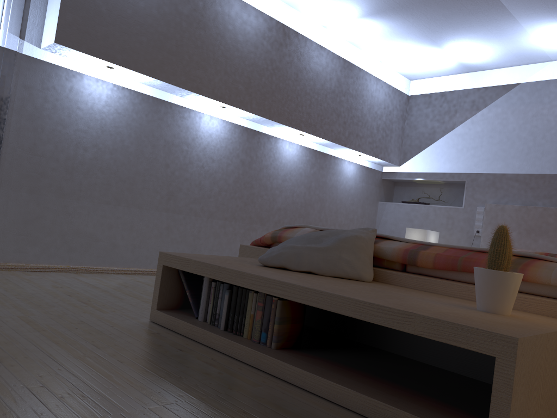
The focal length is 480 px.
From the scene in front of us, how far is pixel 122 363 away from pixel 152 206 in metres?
2.22

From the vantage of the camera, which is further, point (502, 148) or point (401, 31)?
point (502, 148)

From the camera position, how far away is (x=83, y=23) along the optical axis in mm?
2928

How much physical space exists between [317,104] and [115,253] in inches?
89.0

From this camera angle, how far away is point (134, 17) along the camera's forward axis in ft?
10.4

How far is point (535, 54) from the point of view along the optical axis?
4.43m

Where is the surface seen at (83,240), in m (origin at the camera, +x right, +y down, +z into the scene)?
(-1.31, 0.21, 3.24)

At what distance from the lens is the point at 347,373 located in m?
1.50

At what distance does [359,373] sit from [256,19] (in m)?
3.15

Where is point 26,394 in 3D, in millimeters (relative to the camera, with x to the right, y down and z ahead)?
(-601, 443, 1150)

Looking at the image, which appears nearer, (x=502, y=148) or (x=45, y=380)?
(x=45, y=380)

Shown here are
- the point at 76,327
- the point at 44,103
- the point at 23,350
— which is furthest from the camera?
the point at 44,103

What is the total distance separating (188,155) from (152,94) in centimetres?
53

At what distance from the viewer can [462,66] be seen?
496cm

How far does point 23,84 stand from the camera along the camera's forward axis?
115 inches

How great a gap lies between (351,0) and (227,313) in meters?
3.03

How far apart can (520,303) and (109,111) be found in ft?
9.09

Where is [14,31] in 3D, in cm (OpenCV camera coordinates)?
(-156, -105, 286)

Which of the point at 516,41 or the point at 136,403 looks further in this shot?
the point at 516,41

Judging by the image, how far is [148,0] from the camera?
3.22 m

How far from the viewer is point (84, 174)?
127 inches

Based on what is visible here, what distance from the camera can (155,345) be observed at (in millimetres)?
1730

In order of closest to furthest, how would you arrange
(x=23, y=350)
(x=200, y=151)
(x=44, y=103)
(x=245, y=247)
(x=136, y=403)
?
(x=136, y=403) < (x=23, y=350) < (x=245, y=247) < (x=44, y=103) < (x=200, y=151)
